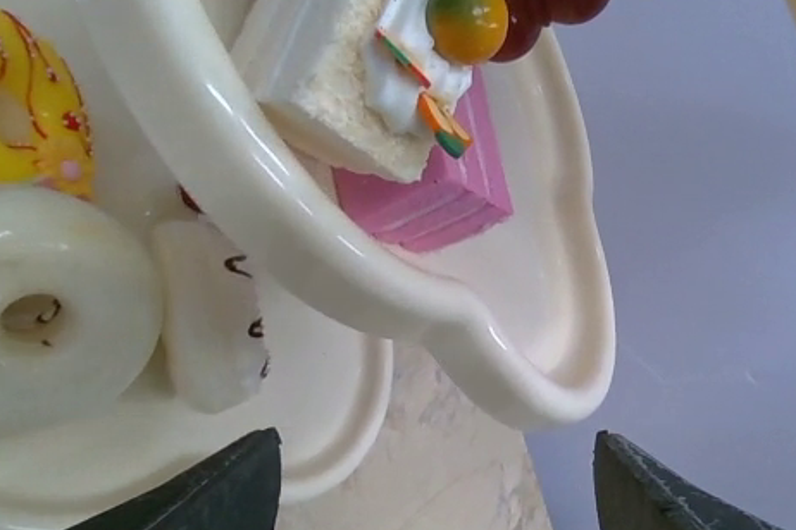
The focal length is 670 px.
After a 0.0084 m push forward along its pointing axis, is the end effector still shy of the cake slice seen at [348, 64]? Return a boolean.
True

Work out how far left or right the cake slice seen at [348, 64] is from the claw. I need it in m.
0.011 m left.

